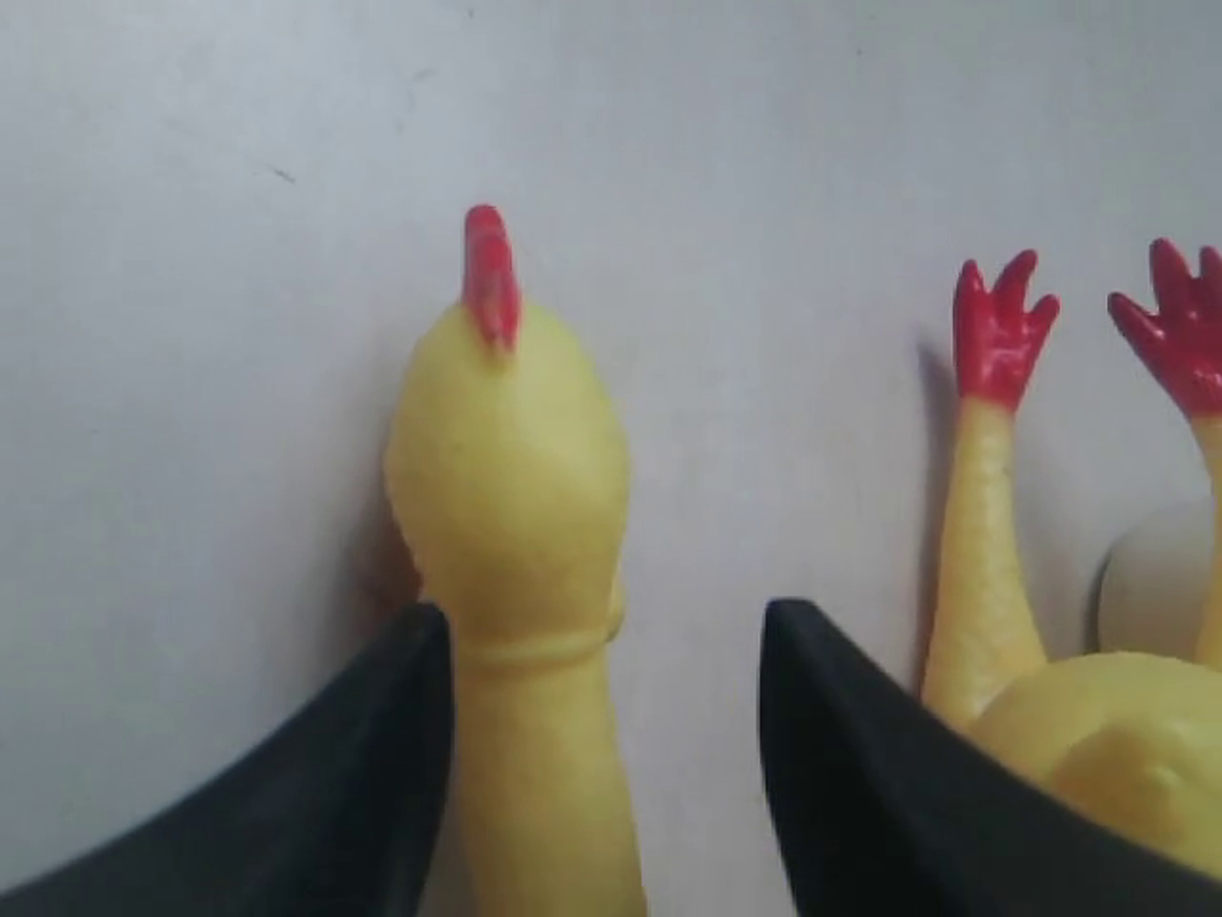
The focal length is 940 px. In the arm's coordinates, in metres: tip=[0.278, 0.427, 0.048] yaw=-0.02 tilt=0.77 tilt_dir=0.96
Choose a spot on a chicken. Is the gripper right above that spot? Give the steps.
Chicken: at (508, 476)
Going straight down, the gripper lands at: (540, 667)
Error right in the image: about -0.010 m
Error up in the image: about 0.026 m
Image right, in the arm's axes = (cos(yaw), sin(yaw)) = (cos(-0.02), sin(-0.02)) = (1.000, -0.020)
Image up, in the arm's axes = (-sin(yaw), cos(yaw)) = (0.020, 1.000)
Move = error right * image right + error up * image up = -0.010 * (1.000, -0.020) + 0.026 * (0.020, 1.000) = (-0.009, 0.026) m
Target = tip + move = (0.278, 0.427) + (-0.009, 0.026) = (0.269, 0.453) m
Length of the move = sqrt((-0.009)^2 + 0.026^2) = 0.028 m
Lined up (within 0.02 m)? 0.028 >= 0.02, so no
